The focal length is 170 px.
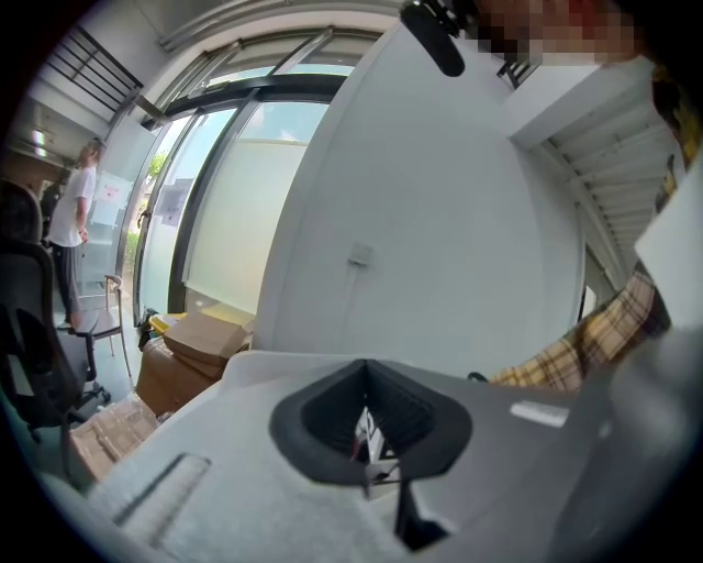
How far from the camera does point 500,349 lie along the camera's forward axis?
75.0 cm

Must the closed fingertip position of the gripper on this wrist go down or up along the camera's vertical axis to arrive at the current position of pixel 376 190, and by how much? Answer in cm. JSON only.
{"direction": "up", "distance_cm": 45.3}

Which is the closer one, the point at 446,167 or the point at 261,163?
the point at 446,167

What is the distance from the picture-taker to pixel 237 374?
0.20 meters

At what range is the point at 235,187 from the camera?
95.2cm

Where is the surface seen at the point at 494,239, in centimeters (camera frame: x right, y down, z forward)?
(73.8, -21.8, 72.6)

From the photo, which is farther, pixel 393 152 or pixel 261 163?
pixel 261 163

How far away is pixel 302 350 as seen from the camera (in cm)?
67.6

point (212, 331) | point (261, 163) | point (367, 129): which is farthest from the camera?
point (261, 163)

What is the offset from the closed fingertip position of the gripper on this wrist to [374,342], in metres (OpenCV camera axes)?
(0.065, 0.225, 0.590)

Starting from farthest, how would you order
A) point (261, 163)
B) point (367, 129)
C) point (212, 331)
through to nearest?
point (261, 163)
point (367, 129)
point (212, 331)

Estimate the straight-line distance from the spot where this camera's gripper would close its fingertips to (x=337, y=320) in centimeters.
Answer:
59.8

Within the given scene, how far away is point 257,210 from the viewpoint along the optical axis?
0.97 m

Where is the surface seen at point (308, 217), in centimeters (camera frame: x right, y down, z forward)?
(-21.4, -27.0, 67.3)

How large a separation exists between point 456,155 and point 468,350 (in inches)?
41.51

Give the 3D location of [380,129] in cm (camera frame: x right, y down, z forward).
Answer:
(11.9, -77.8, 67.5)

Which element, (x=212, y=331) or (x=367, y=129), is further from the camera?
(x=367, y=129)

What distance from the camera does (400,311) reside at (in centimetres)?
70.6

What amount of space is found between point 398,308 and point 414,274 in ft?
0.55

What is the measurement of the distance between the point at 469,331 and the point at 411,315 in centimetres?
34.9

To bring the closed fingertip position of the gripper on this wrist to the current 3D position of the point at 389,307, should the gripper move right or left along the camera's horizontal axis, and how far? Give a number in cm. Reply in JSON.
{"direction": "right", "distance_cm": 13.0}

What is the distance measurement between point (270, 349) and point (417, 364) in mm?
684

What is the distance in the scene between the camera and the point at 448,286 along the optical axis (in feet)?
2.35

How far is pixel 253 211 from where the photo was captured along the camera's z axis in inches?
38.00

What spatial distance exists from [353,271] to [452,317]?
521 millimetres

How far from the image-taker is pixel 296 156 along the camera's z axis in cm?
96.9

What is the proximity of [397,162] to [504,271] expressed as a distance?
0.81 meters
